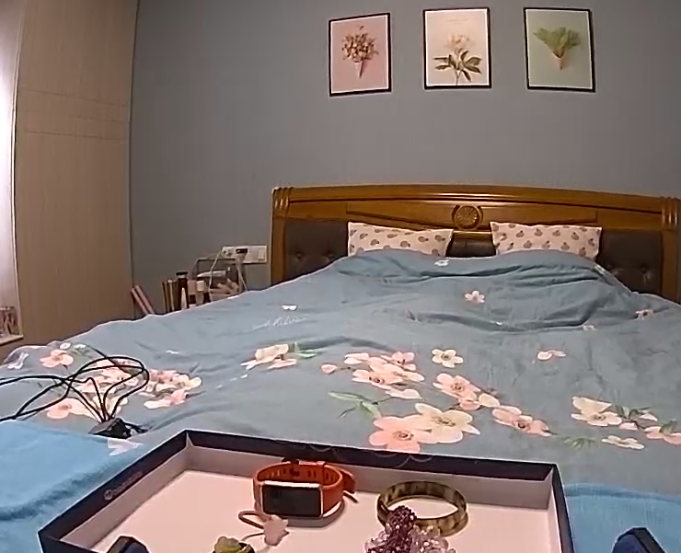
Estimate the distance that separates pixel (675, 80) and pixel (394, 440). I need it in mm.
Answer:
2241 mm.
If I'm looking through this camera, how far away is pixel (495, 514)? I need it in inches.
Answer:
14.0 in.
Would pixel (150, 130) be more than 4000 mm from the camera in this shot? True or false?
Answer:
False.
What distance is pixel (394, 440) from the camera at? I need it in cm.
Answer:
62.4 cm.
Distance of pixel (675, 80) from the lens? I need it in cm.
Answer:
203.9 cm.
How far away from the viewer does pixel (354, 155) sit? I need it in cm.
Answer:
257.1 cm.
